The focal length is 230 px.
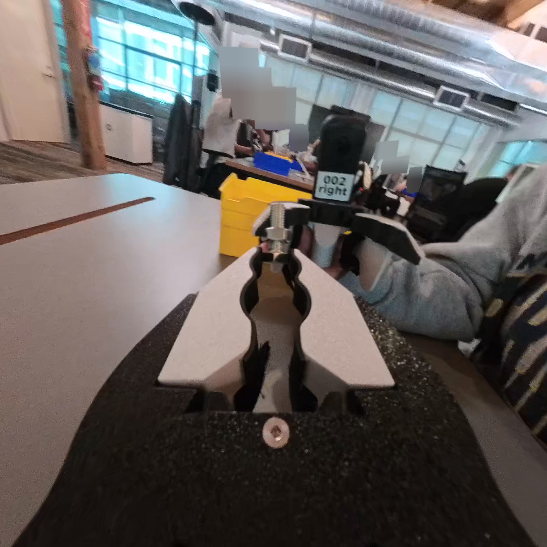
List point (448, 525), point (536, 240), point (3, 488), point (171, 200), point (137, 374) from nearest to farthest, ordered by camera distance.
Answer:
point (448, 525)
point (137, 374)
point (3, 488)
point (536, 240)
point (171, 200)

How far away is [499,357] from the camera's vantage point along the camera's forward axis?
300 millimetres

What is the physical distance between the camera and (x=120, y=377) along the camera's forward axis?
0.210ft

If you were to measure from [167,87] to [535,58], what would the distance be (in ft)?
19.948

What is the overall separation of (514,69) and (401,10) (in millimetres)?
2004

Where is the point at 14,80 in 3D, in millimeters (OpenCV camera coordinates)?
(-3382, -2528, 3002)

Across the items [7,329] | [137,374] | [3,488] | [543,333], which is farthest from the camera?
[543,333]

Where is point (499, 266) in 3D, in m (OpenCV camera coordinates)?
(0.288, -0.009, 0.292)

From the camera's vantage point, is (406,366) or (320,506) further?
(406,366)

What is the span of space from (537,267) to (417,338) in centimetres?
15.0

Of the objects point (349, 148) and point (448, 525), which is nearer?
point (448, 525)

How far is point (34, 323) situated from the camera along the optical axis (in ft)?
0.604

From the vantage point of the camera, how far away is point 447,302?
284 mm

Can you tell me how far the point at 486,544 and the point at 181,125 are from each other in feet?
7.104

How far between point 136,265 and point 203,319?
0.840 feet

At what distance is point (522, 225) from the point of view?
289mm

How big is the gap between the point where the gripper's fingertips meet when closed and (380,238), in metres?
0.080

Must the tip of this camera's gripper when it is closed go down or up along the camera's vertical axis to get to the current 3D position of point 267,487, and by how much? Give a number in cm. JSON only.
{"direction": "down", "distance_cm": 5.5}

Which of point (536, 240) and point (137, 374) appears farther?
point (536, 240)

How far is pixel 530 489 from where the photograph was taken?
0.173 m

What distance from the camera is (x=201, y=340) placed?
75 mm

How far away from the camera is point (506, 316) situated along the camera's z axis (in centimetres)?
27.9

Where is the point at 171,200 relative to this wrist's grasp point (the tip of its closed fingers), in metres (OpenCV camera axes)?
(-0.249, -0.162, 0.405)

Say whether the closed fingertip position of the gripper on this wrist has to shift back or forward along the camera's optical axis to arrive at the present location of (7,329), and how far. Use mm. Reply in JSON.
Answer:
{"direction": "forward", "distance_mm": 23}

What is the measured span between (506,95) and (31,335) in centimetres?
653.4

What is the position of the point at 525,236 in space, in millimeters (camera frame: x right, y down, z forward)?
(311, -46, 283)

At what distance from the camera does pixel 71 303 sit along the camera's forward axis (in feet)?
0.695
